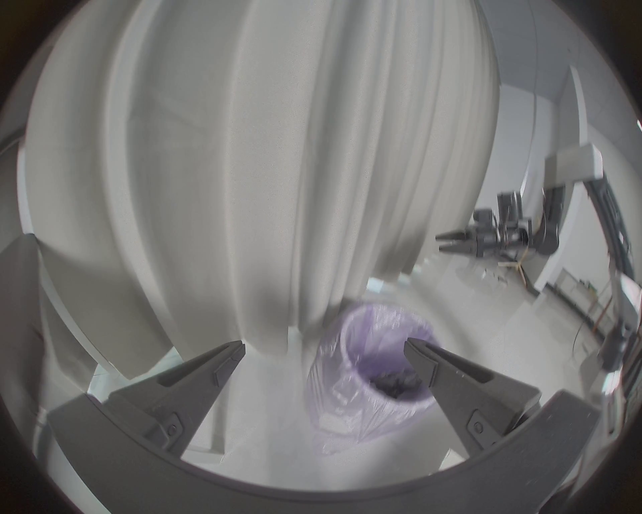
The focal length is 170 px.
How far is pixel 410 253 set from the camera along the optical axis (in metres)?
0.82

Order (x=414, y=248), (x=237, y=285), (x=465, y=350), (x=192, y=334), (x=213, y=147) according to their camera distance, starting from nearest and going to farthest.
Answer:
(x=213, y=147)
(x=192, y=334)
(x=237, y=285)
(x=465, y=350)
(x=414, y=248)

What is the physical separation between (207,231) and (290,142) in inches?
7.53

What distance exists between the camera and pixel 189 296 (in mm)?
246

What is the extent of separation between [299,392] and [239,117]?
23.29 inches

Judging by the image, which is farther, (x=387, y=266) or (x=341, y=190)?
(x=387, y=266)

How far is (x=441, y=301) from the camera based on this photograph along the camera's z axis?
2.627ft

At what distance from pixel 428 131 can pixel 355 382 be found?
2.584ft

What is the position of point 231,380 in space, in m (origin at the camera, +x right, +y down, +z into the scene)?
(-0.237, 0.333, 0.372)

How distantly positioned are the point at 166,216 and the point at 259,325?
31.1 centimetres

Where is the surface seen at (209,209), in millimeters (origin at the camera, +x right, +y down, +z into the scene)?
(-179, -76, 246)

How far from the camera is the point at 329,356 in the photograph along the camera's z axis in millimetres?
268

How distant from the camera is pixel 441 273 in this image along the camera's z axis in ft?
3.47

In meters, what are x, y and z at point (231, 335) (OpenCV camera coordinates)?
(-0.232, 0.206, 0.397)

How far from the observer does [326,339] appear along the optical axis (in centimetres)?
30.7

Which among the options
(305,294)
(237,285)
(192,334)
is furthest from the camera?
(305,294)

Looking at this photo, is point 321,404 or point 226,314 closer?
point 321,404

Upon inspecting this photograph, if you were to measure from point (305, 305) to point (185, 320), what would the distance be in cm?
28.3

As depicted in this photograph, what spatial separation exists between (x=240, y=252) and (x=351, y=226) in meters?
0.23

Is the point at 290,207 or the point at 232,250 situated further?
the point at 232,250

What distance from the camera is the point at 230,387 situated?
1.154ft

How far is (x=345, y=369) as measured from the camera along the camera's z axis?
0.24m

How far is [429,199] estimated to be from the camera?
2.080 feet
